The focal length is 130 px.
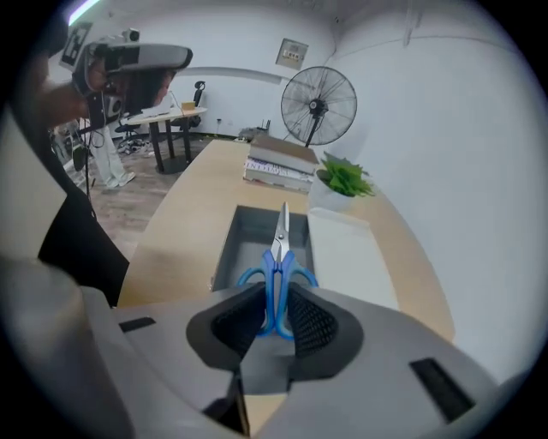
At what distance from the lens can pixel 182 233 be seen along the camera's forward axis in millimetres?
207

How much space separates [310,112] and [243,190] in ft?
4.251

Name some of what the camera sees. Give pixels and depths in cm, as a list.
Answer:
- open dark box (249, 237): 23.8 cm

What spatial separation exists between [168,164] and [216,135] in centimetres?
135.7

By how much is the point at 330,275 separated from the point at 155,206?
1.522 m

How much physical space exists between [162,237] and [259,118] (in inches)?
110.28

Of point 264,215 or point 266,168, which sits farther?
point 266,168

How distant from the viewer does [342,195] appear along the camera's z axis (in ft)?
0.831

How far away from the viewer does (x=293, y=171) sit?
0.389 metres

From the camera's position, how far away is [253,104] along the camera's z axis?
1916mm

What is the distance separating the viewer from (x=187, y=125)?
45.07 inches

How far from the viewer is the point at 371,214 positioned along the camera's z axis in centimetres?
44.2

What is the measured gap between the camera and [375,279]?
0.157 metres

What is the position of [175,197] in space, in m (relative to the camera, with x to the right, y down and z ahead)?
(-0.232, -0.053, 0.255)

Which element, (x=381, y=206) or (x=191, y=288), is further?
(x=381, y=206)

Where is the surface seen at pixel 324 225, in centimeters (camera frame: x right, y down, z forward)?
(8.2, 0.9, 20.9)

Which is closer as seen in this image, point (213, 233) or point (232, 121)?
point (213, 233)

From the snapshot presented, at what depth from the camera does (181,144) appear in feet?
5.932
